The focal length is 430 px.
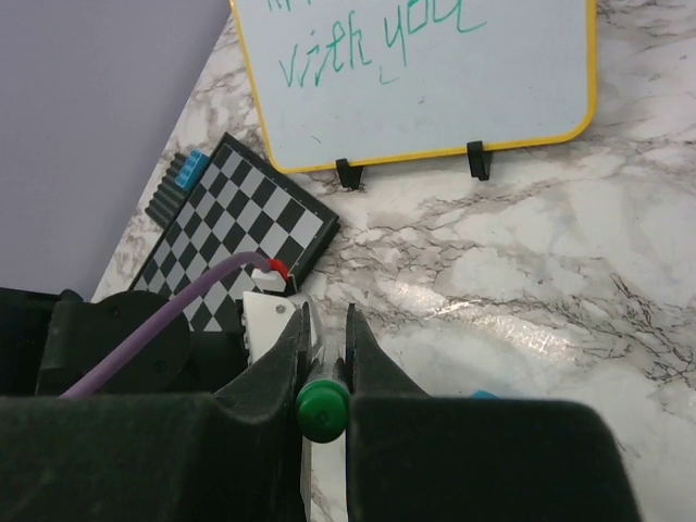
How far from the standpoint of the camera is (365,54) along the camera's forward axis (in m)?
0.398

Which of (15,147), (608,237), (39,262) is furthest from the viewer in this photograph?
(39,262)

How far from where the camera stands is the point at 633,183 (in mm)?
313

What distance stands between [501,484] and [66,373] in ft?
0.760

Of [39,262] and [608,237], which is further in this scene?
[39,262]

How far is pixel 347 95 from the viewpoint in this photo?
0.425m

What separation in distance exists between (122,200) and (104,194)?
0.110 ft

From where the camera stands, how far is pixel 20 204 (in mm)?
730

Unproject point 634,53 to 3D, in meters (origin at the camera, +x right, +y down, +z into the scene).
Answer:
(0.230, -0.170, 0.343)

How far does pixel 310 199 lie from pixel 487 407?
47.0 centimetres

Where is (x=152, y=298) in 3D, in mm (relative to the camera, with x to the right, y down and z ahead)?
(-111, 20, 238)

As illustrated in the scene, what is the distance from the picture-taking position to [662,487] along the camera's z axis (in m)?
0.252

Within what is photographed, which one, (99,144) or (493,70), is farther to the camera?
(99,144)

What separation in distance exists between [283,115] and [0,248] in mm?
602

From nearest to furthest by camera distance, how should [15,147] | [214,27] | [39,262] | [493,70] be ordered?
1. [493,70]
2. [15,147]
3. [39,262]
4. [214,27]

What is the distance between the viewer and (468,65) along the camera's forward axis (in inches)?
13.77

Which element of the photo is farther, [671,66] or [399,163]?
[399,163]

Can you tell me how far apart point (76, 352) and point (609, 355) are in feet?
1.058

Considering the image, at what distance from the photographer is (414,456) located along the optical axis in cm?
3.2

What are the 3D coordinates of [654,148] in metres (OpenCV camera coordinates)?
(0.224, -0.085, 0.312)

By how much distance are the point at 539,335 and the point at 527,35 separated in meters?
0.226

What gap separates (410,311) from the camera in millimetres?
393

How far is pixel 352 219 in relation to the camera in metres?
0.472
